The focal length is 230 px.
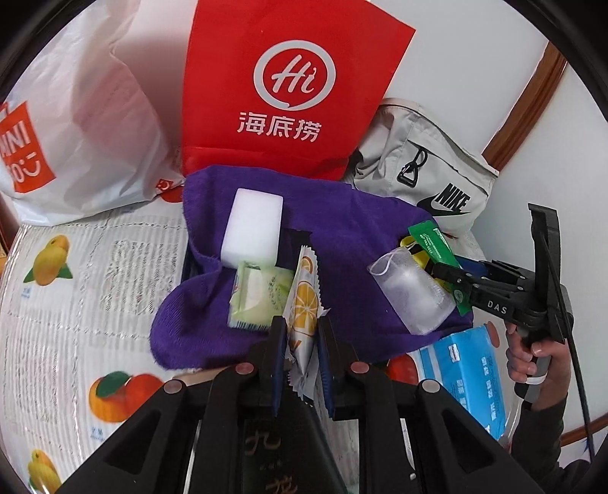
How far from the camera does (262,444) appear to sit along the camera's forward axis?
0.098 m

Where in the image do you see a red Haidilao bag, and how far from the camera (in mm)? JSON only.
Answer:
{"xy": [288, 87], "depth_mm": 193}

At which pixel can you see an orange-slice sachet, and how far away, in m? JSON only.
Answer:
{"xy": [304, 304], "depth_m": 0.116}

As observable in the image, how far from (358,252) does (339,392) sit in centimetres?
23.3

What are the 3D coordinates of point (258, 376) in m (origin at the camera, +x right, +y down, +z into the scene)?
(-0.014, 0.038, 0.070)

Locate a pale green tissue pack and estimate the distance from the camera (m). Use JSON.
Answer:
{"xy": [258, 300], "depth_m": 0.181}

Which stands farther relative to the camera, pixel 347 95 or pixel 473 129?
pixel 473 129

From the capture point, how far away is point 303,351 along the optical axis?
0.102 metres

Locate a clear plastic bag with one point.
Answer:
(410, 293)

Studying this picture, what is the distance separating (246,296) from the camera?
7.03 inches

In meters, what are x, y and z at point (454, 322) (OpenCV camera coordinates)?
(0.188, 0.071, 0.234)

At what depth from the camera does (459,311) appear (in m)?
0.221

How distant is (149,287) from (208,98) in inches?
7.82

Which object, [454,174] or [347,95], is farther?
[454,174]

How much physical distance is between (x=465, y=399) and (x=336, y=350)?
198 millimetres

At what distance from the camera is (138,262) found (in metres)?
0.191

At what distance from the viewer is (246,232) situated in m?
0.206

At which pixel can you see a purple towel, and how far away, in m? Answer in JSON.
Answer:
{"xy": [197, 315], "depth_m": 0.165}

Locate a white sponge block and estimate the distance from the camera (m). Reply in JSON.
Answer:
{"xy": [252, 232], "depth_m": 0.208}

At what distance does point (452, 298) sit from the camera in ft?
0.765

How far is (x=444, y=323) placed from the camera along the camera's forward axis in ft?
0.764

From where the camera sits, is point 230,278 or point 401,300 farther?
point 401,300

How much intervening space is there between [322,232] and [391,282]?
10.3 centimetres
